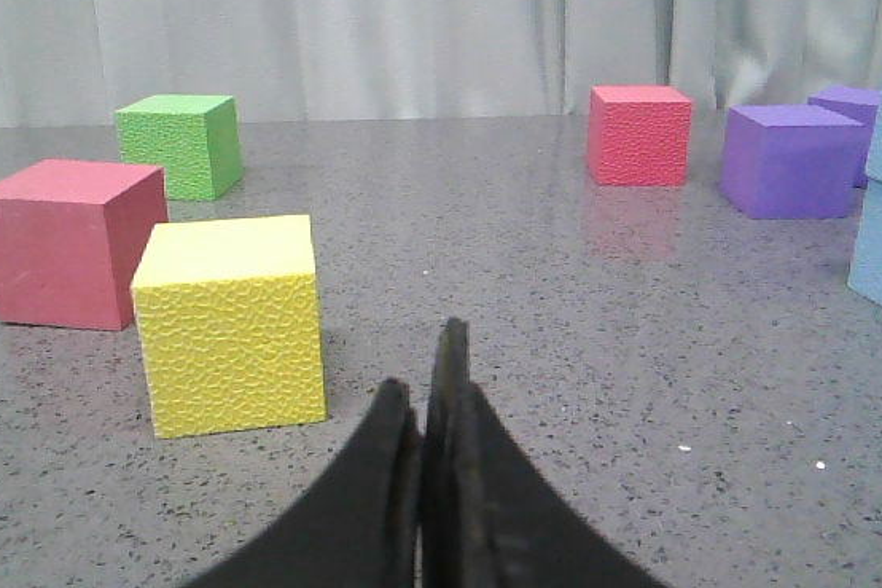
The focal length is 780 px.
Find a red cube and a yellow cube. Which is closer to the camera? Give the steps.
Red cube: at (62, 227), depth ≈ 33.8 cm
Yellow cube: at (225, 295), depth ≈ 26.2 cm
Depths: 26.2 < 33.8
Answer: yellow cube
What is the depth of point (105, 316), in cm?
35.3
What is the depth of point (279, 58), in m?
0.751
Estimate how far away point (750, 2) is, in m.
0.784
